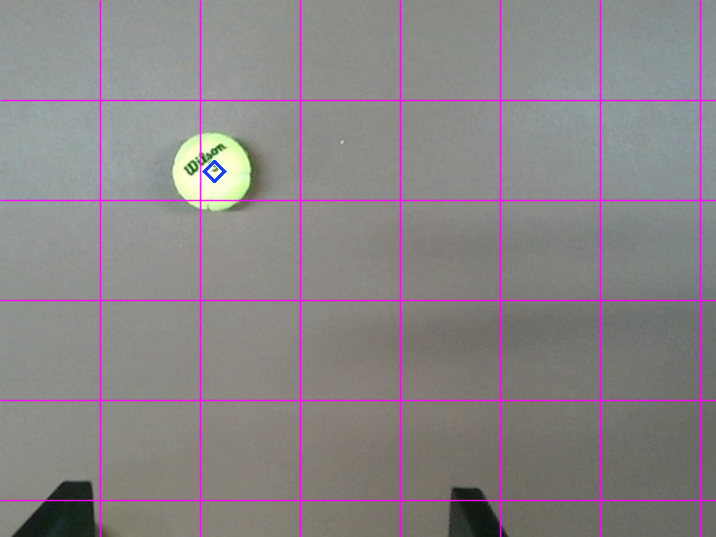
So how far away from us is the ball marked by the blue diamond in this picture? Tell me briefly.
I'd say 51.4 centimeters.

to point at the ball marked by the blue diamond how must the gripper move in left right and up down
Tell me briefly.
Translate 7.2 centimeters left and 13.4 centimeters up.

